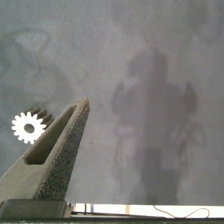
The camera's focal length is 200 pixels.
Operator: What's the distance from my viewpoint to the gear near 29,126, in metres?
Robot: 0.329 metres
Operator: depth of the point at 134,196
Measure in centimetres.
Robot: 36.7 centimetres
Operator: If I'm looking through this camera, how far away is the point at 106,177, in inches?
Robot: 14.3 inches
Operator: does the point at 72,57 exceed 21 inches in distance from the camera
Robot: Nope
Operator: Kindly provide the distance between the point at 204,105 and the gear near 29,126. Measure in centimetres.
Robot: 27.2 centimetres
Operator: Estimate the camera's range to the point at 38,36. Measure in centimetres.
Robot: 31.4 centimetres
